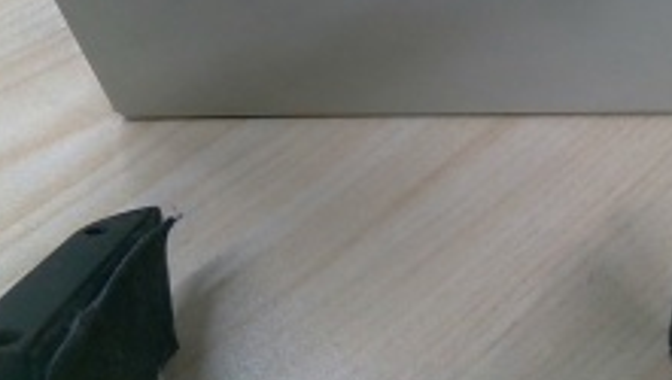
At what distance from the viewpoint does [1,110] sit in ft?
0.445

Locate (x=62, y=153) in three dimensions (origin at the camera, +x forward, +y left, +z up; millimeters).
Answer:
(130, 53, 7)

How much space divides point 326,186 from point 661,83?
0.066 meters

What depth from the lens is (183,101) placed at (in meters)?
0.128

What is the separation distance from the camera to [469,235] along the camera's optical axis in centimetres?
11.9

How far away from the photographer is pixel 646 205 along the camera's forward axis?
0.121 meters

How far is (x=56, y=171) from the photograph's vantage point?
12.8 cm

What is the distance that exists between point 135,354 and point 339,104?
0.216 feet

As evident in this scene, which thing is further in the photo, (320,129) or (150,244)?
(320,129)

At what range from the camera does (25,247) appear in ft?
0.395

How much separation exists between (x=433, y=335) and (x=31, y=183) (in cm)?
8.0

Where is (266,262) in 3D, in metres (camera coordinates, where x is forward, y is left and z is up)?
(0.117, 0.012, -0.013)

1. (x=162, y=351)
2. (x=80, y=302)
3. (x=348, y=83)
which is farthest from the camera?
(x=348, y=83)

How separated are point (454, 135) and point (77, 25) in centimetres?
7.1

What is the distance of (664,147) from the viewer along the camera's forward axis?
0.416ft

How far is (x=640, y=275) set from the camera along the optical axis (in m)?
0.114

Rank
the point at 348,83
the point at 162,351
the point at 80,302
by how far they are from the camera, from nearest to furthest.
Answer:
the point at 80,302, the point at 162,351, the point at 348,83

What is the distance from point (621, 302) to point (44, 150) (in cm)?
11.1

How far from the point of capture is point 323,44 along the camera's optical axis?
0.380 ft

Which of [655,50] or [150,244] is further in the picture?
[655,50]

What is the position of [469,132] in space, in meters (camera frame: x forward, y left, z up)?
(0.130, -0.026, 0.011)

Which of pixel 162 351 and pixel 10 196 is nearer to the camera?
pixel 162 351
